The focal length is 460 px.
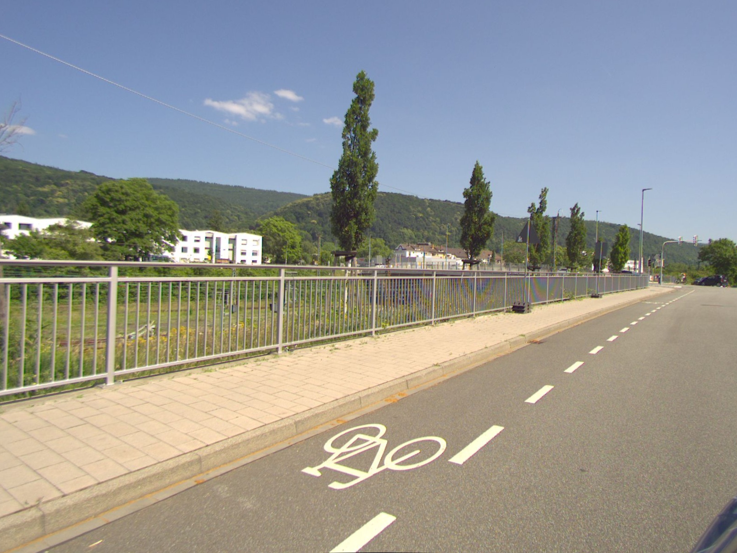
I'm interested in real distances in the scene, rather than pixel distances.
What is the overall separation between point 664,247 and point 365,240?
57.1 m

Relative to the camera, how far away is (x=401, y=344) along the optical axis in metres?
8.08

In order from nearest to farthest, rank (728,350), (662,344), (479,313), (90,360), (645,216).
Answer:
1. (90,360)
2. (728,350)
3. (662,344)
4. (479,313)
5. (645,216)

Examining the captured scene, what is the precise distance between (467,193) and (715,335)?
872cm

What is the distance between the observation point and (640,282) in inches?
1522

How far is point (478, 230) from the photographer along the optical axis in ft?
55.9

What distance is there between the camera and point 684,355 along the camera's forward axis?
26.5ft

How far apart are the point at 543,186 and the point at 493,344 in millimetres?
16403

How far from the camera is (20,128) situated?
19.3 feet

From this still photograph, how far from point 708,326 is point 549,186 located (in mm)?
11615

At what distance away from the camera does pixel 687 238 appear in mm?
56593

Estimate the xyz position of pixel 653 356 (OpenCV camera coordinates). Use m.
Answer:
(5.05, 1.37, 7.99)

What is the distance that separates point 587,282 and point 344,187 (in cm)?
1830

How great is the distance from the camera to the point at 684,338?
10.3 metres

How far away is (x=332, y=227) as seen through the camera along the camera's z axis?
36.5 feet

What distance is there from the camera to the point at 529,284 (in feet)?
55.1

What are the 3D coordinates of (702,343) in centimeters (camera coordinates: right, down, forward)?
(704, 135, 946)

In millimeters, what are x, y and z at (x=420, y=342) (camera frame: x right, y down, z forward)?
(955, 1161, 8369)

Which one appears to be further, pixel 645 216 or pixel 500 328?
pixel 645 216

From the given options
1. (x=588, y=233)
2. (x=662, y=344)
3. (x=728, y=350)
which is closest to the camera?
(x=728, y=350)

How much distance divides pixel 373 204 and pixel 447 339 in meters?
3.99

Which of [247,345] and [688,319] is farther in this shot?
[688,319]

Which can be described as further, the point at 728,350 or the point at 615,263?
the point at 615,263
